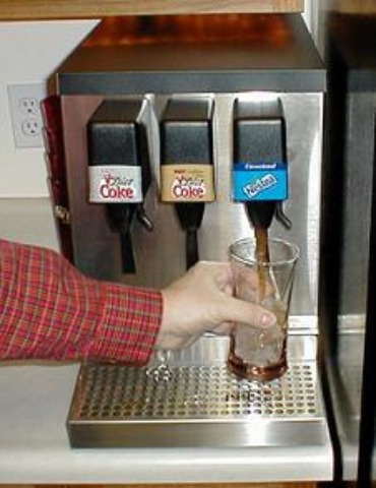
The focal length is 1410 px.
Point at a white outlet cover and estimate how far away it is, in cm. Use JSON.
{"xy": [26, 114], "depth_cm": 225.4}
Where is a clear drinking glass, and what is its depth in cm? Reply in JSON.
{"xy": [268, 295], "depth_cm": 167.7}
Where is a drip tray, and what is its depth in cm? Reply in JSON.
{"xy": [195, 404], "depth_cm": 165.0}
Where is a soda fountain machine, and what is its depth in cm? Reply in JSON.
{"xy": [196, 218], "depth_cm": 166.5}
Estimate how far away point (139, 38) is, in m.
1.859
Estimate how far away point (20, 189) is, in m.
2.333
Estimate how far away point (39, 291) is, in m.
1.500
